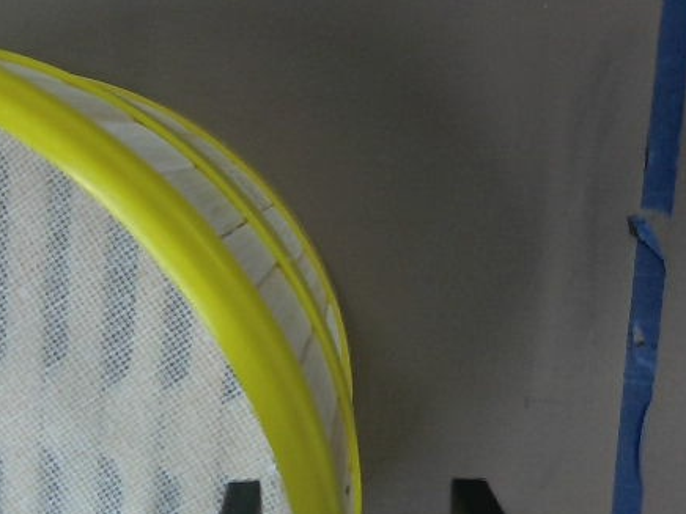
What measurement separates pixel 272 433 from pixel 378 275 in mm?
120

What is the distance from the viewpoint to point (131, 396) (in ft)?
0.553

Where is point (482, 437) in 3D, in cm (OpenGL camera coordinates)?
(4.8, -6.2, -25.4)

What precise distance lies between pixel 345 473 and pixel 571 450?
0.129 m

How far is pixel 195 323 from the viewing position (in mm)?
164

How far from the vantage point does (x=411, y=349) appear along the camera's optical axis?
25.0cm

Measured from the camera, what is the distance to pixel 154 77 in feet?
0.782

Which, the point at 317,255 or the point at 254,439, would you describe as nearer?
the point at 254,439

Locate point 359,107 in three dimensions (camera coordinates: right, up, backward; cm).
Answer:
(0.5, 4.8, -23.8)

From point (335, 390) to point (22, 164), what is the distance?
0.087 m

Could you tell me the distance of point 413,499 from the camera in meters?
0.258

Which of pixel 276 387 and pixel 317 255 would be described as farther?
pixel 317 255

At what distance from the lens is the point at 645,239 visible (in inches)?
9.52

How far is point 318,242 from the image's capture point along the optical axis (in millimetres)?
245

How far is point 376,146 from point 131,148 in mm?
116

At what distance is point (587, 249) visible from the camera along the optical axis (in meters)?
0.243

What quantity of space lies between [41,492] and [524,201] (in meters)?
0.166

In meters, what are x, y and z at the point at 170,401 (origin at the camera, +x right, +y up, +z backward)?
(-0.040, -0.034, -0.168)

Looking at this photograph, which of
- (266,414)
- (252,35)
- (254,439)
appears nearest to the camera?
(266,414)

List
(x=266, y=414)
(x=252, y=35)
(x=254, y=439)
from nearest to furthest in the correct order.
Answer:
(x=266, y=414) → (x=254, y=439) → (x=252, y=35)

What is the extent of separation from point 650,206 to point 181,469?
167mm

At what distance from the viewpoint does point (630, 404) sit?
0.822 feet
